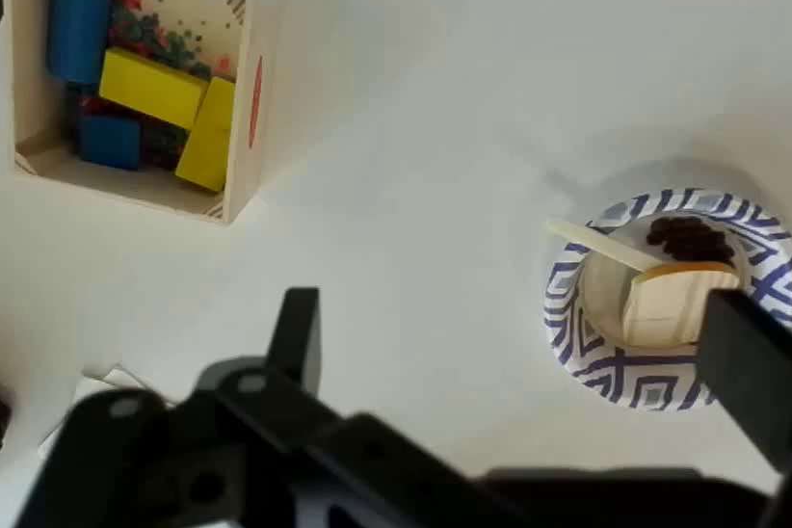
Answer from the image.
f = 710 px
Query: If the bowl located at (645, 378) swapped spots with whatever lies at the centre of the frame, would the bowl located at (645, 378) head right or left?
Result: Left
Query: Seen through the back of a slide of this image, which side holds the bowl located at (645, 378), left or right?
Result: Left
